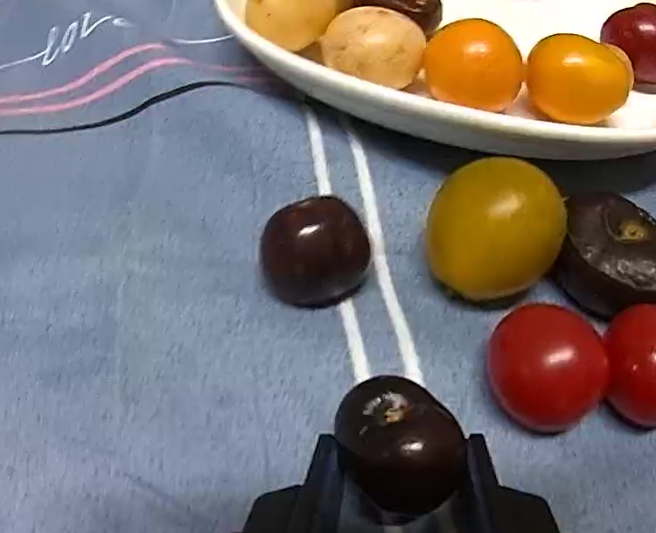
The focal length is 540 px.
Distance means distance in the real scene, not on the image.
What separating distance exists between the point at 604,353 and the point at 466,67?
0.110m

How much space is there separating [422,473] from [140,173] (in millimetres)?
144

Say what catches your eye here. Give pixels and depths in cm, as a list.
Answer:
- dark purple plum (399, 444): 10.3 cm
- yellow-green tomato (494, 226): 13.6 cm
- blue tablecloth (5, 325): 14.9 cm

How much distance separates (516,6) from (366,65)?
141mm

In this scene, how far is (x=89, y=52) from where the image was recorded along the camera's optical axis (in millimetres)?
233

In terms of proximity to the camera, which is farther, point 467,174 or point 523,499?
point 467,174

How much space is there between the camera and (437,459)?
10.3cm

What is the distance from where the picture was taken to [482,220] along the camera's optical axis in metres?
0.137

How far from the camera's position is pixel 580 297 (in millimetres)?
146

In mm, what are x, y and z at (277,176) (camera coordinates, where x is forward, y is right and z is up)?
(180, -17, 30)

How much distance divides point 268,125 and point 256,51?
0.028m

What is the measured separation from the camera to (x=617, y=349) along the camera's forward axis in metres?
0.119

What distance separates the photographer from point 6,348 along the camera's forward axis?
0.144 metres

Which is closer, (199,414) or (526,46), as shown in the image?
(199,414)

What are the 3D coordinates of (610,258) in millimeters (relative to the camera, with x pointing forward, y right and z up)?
(138, 79, 3)

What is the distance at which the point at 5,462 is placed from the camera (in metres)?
0.122

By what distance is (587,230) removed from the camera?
144mm

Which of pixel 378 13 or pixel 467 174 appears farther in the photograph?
pixel 378 13
